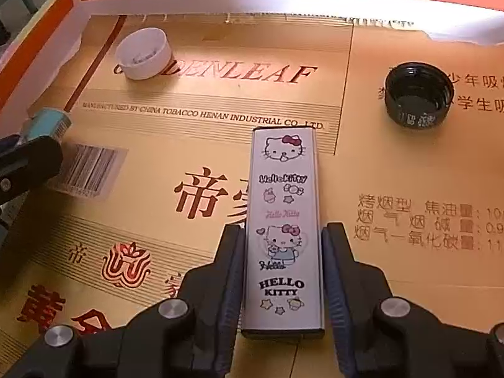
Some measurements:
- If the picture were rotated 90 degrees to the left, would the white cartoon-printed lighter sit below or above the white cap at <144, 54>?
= above
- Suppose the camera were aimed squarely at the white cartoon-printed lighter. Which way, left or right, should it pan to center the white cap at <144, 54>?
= left
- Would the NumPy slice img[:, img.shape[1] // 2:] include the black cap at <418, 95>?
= yes
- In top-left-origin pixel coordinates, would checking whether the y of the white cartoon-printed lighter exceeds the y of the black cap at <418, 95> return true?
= yes
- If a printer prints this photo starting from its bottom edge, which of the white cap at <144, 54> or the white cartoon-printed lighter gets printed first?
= the white cartoon-printed lighter
